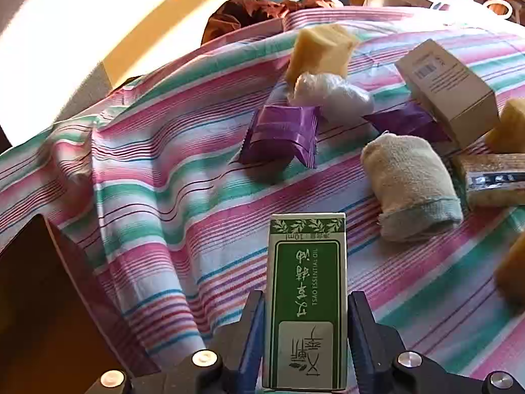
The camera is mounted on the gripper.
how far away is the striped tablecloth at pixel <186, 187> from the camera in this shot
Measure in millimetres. 228 millimetres.
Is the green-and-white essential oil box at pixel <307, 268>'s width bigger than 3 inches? No.
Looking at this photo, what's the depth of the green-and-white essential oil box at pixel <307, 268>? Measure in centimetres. 11.9 centimetres.
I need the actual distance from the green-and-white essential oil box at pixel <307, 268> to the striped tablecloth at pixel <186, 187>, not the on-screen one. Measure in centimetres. 15.0 centimetres.
